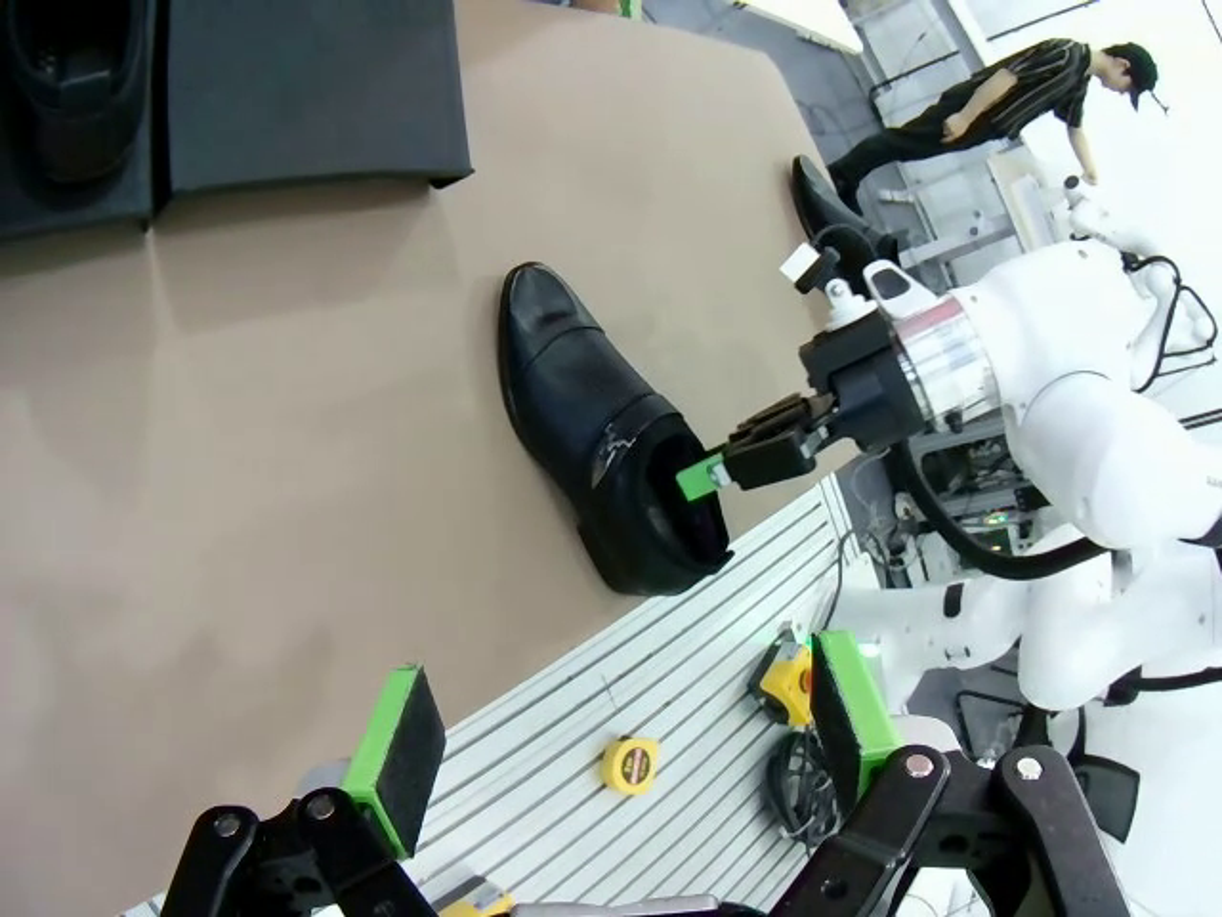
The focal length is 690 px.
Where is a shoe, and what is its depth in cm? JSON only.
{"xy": [587, 419], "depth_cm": 48.9}
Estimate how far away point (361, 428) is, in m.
0.44
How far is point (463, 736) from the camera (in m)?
0.59
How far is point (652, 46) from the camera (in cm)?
72.8
